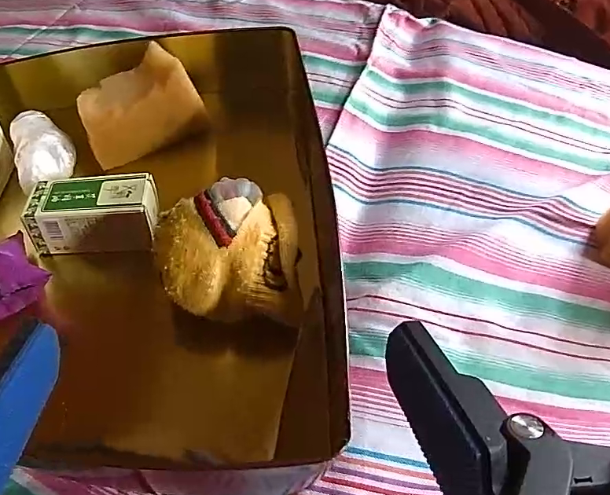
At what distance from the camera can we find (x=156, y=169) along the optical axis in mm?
295

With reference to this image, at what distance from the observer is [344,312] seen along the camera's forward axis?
17.7 cm

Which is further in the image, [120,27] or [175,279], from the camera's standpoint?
[120,27]

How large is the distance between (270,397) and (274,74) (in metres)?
0.224

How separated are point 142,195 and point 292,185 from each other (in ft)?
0.291

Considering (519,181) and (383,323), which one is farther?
(519,181)

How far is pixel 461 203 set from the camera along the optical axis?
0.282 metres

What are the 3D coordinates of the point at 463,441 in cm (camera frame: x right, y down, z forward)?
(3.0, 3.6, 8.1)

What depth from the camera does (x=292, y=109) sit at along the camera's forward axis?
324 mm

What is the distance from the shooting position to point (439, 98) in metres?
0.346

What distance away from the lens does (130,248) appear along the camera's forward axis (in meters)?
0.250

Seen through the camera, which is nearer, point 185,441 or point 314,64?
point 185,441

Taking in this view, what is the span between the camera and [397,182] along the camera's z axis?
11.68 inches

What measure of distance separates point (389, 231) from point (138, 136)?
0.164 m

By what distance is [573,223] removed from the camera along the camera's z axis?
0.277 m

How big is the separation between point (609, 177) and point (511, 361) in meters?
0.181

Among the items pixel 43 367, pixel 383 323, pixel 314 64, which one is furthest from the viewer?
pixel 314 64

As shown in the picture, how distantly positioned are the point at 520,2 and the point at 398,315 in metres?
0.453

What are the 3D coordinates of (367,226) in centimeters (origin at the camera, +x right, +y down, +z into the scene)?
(3.6, -1.2, 28.0)

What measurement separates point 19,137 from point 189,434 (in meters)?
0.215

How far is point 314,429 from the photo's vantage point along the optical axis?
20.0 centimetres

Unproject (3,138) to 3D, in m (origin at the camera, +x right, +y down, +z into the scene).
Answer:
(-0.204, -0.071, 0.278)

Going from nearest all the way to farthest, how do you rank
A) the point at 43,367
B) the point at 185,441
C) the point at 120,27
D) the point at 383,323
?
the point at 43,367 → the point at 185,441 → the point at 383,323 → the point at 120,27
